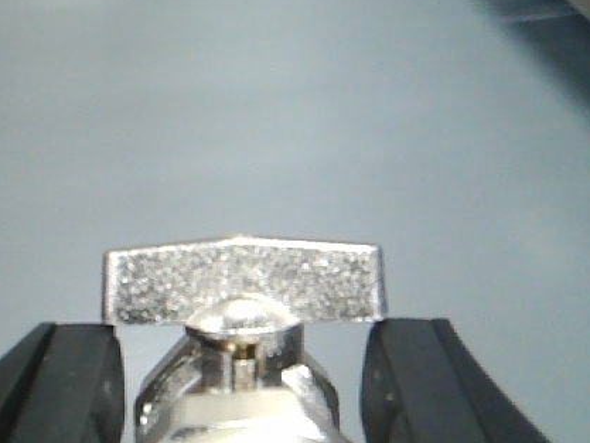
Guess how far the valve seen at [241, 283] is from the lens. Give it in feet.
Around 0.4 feet.
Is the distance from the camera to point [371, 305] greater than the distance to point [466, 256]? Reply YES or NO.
NO.
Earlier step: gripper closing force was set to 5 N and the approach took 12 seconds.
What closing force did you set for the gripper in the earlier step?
5 N
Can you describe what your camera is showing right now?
A shiny silver metal fitting with a flat crossbar sits between two dark gripper fingers, against a blurry blue-grey background.
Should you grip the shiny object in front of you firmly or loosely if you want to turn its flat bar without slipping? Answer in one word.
Firmly
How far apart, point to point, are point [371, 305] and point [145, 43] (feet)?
Around 6.5 feet.
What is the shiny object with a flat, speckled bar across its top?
It looks like a metal valve with a T-shaped handle.
